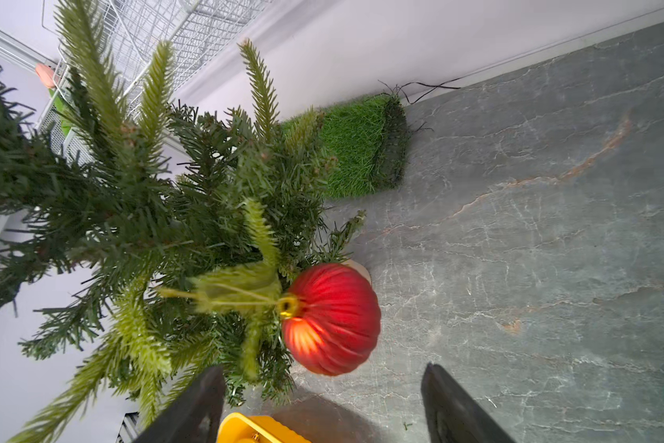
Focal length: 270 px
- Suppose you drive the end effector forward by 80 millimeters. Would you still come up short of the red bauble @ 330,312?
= No
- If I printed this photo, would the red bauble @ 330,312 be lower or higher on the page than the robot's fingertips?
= Higher
